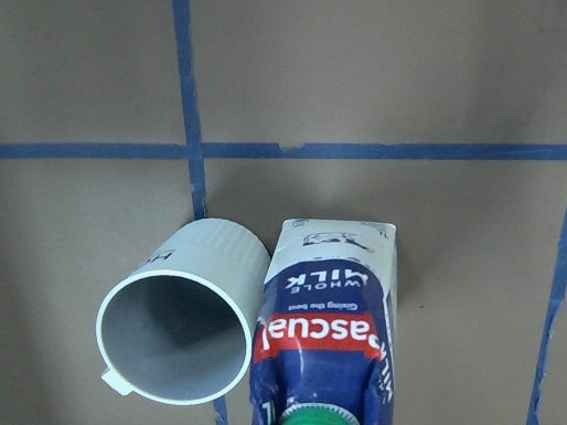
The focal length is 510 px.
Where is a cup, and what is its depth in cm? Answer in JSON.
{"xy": [175, 325], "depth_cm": 34.6}
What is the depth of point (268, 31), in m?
0.301
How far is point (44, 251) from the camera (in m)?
0.363
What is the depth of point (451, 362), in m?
0.380
